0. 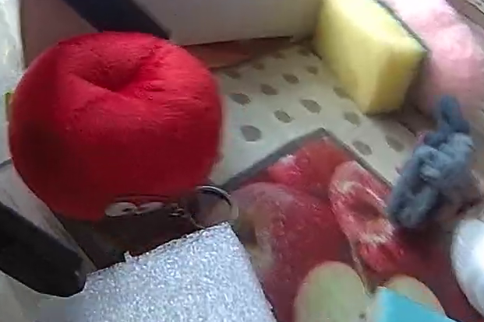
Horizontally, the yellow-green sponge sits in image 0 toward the right.
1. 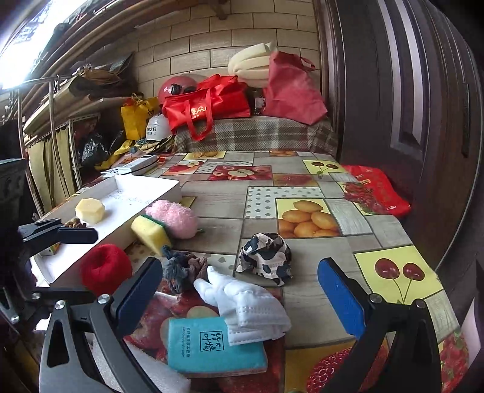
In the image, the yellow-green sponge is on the left.
